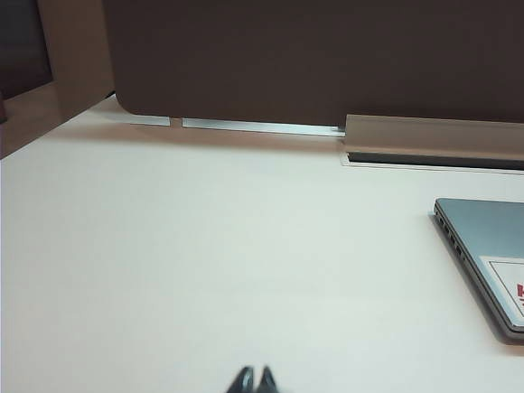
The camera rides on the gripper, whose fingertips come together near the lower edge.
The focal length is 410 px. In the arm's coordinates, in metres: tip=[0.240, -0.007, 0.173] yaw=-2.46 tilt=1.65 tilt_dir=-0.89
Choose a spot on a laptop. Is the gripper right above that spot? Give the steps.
Laptop: pixel (515, 262)
Going straight down, the gripper lands: below the image
Gap right in the image ≈ 0.221 m
Gap up in the image ≈ 0.273 m
Image right, in the arm's axes = (cos(yaw), sin(yaw)) = (cos(-2.46), sin(-2.46)) = (-0.777, -0.630)
Image up, in the arm's axes = (-sin(yaw), cos(yaw)) = (0.630, -0.777)
Move = gap right · image right + gap up · image up = 0.221 · (-0.777, -0.630) + 0.273 · (0.630, -0.777) = (0.000, -0.351) m
Goal = tip + move = (0.240, -0.007) + (0.000, -0.351) = (0.240, -0.358) m
Distance to move = √(0.000² + (-0.351)²) = 0.351 m
Lined up (within 0.02 m)? 0.351 ≥ 0.02, so no
